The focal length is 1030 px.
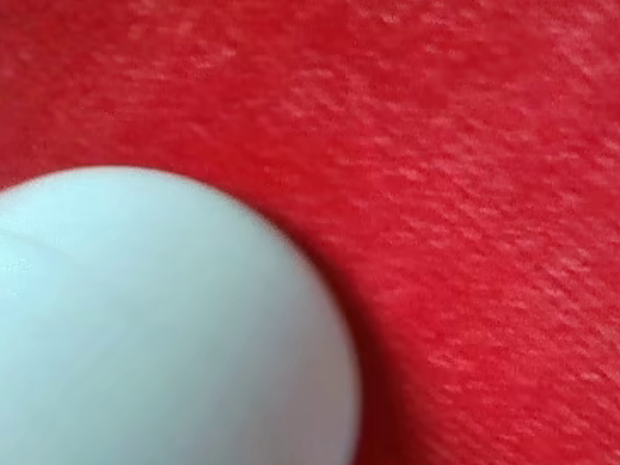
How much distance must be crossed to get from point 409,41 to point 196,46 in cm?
3.3

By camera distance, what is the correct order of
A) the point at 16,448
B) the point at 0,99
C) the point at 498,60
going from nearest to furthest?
the point at 16,448, the point at 498,60, the point at 0,99

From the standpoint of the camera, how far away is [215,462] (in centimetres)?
10.6

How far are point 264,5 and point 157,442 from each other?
80mm

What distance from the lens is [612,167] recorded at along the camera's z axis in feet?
0.498

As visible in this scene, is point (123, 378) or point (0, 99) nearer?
point (123, 378)

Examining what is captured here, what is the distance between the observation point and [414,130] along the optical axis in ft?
0.520

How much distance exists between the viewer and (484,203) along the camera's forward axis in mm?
159

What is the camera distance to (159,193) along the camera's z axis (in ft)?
0.483

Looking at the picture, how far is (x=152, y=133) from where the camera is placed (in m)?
0.170

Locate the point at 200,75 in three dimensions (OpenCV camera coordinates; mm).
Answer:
(-17, -24, 165)

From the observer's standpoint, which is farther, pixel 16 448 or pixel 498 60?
pixel 498 60

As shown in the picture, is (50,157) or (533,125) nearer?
(533,125)

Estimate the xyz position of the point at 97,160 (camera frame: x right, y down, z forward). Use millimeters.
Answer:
(-34, -11, 173)

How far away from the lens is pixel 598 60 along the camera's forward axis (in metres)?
0.148

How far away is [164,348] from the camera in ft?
0.370

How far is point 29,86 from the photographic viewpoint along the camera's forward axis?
0.568 feet

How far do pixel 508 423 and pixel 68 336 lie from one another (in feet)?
0.286

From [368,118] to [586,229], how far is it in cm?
3.7

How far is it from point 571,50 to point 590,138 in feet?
0.043

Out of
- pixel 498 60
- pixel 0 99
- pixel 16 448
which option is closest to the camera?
pixel 16 448

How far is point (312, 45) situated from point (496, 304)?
0.161 feet

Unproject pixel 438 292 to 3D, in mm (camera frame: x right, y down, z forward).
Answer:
(21, 9, 165)
